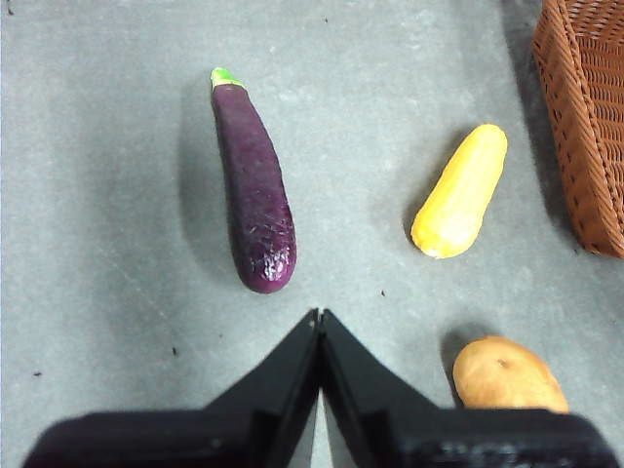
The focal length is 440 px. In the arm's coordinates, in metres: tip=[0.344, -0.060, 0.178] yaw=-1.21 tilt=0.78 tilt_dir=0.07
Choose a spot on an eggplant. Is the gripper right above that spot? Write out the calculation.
Eggplant: pixel (254, 186)
Going straight down, the gripper lands at: (249, 372)
Offset right in the picture ~ -0.007 m
Offset up in the picture ~ 0.111 m
Picture right, in the arm's axes = (cos(yaw), sin(yaw)) = (cos(-1.21), sin(-1.21)) = (0.353, -0.936)
Picture up, in the arm's axes = (-sin(yaw), cos(yaw)) = (0.936, 0.353)
Move = offset right * picture right + offset up * picture up = -0.007 * (0.353, -0.936) + 0.111 * (0.936, 0.353) = (0.101, 0.046) m
Goal = tip + move = (0.344, -0.060) + (0.101, 0.046) = (0.445, -0.014) m
Distance to move = sqrt(0.101**2 + 0.046**2) = 0.111 m
Lined up (within 0.02 m)? 0.111 >= 0.02, so no
